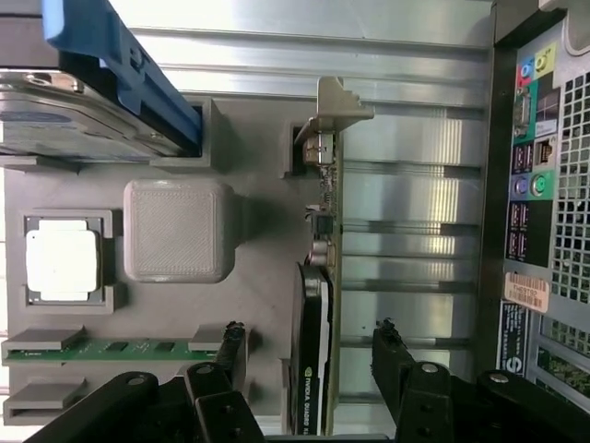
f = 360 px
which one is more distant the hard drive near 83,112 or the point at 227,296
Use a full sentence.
Of the hard drive near 83,112 and the point at 227,296, the one sitting further away is the point at 227,296.
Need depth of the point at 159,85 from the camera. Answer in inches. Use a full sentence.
The distance between the lens and the point at 159,85 is 5.2 inches.
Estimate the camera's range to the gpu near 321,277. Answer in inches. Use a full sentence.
The gpu near 321,277 has a depth from the camera of 6.6 inches.
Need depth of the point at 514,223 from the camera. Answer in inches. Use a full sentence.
From the lens, the point at 514,223 is about 8.8 inches away.
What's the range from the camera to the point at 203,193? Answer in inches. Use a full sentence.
The distance between the camera and the point at 203,193 comes out to 3.8 inches.
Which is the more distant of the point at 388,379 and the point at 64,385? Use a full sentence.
Between the point at 388,379 and the point at 64,385, the greater distance from the camera belongs to the point at 64,385.
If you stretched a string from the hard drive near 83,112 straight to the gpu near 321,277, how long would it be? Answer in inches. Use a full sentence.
The distance of the hard drive near 83,112 from the gpu near 321,277 is about 4.4 inches.
